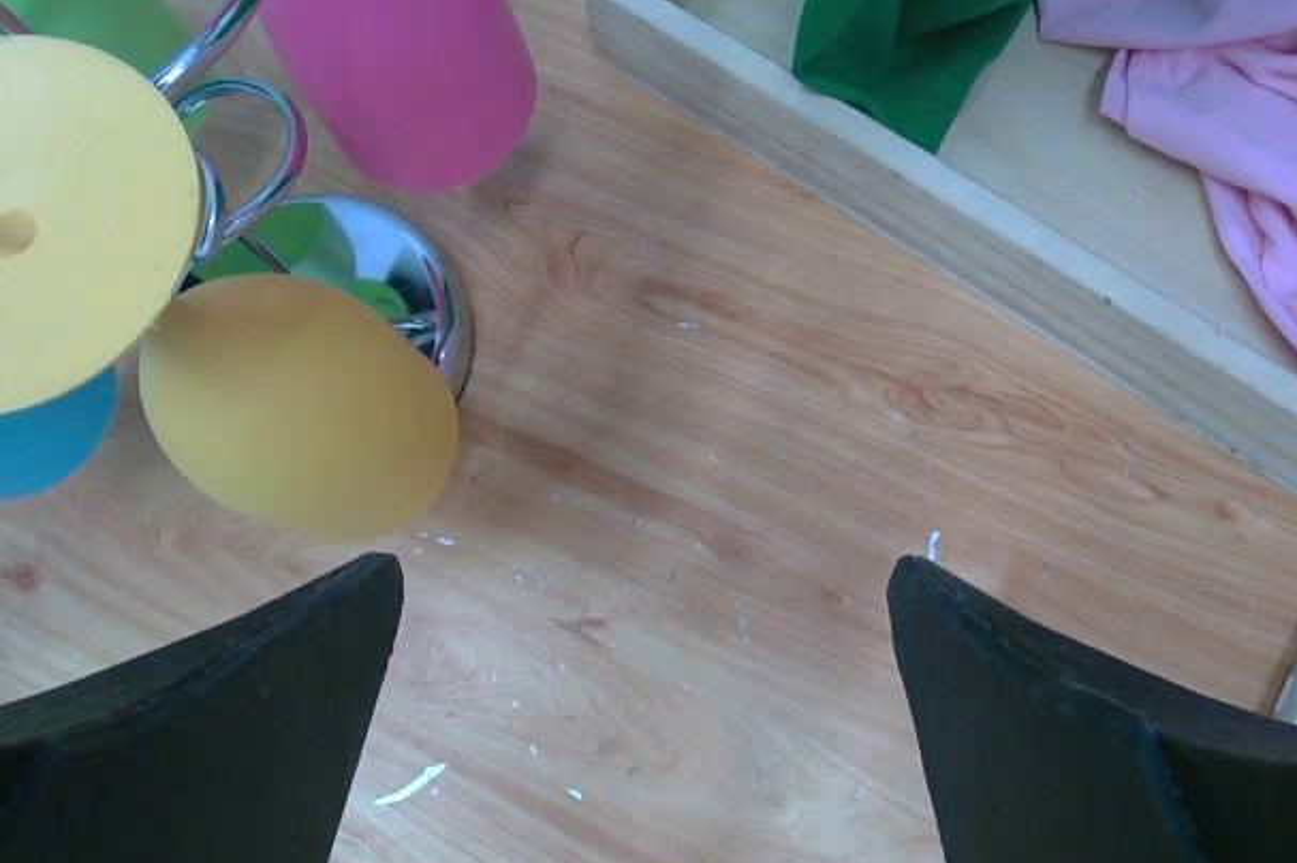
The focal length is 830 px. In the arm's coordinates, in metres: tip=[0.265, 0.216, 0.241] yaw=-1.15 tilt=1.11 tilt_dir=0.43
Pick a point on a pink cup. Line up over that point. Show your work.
Pink cup: pixel (411, 58)
Where the gripper would land: (676, 640)
Error right in the image ≈ -0.078 m
Error up in the image ≈ 0.169 m
Image right, in the arm's axes = (cos(yaw), sin(yaw)) = (cos(-1.15), sin(-1.15)) = (0.408, -0.913)
Image up, in the arm's axes = (-sin(yaw), cos(yaw)) = (0.913, 0.408)
Move = error right * image right + error up * image up = -0.078 * (0.408, -0.913) + 0.169 * (0.913, 0.408) = (0.122, 0.140) m
Goal = tip + move = (0.265, 0.216) + (0.122, 0.140) = (0.387, 0.356) m
Distance to move = sqrt(0.122^2 + 0.140^2) = 0.186 m
Lined up to begin with (within 0.02 m)? 0.186 >= 0.02, so no
